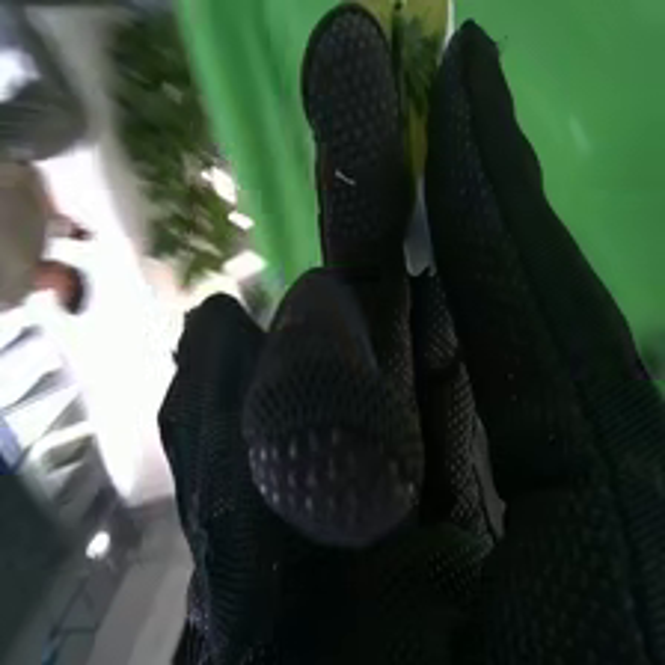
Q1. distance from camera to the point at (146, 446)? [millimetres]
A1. 3075 millimetres.

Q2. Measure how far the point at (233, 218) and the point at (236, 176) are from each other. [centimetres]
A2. 157.7 centimetres.

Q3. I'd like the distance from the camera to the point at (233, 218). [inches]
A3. 107.6 inches.

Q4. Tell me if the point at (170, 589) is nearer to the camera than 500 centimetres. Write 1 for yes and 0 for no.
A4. 1

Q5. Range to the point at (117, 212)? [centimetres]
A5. 253.4 centimetres.

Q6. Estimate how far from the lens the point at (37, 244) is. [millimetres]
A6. 1927 millimetres.

